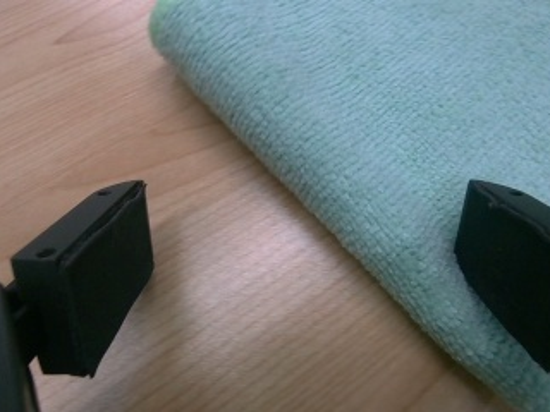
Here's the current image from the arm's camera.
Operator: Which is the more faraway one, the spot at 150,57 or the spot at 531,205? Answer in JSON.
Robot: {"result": "spot at 150,57"}
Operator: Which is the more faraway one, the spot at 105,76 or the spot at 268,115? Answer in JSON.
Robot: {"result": "spot at 105,76"}
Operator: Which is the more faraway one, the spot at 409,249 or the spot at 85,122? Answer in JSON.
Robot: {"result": "spot at 85,122"}
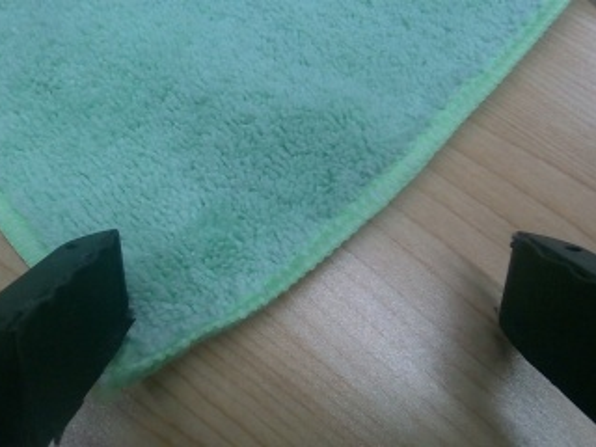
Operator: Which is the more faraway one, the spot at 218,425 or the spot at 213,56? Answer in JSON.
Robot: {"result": "spot at 213,56"}
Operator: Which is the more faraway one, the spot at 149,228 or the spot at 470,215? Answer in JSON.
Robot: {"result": "spot at 470,215"}
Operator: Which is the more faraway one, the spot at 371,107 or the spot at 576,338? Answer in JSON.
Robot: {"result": "spot at 371,107"}
